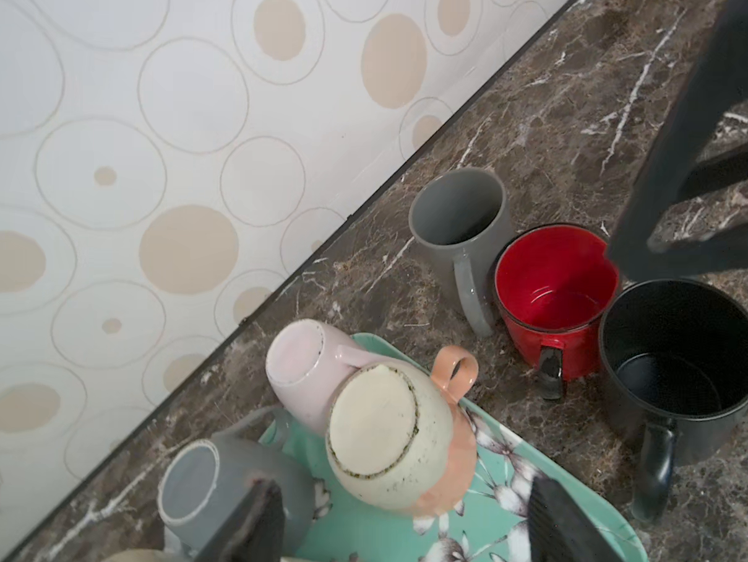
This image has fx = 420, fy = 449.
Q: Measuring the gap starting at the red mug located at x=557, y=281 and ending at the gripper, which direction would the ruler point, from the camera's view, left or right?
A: left
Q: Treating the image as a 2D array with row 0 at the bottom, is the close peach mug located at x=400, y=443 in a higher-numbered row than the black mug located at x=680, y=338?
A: no
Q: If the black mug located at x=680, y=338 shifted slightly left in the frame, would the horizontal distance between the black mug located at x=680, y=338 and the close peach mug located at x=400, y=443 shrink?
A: yes
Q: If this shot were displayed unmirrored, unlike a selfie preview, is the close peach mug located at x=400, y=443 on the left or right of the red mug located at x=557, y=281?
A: left
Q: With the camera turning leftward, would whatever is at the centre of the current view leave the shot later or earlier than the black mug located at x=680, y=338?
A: later
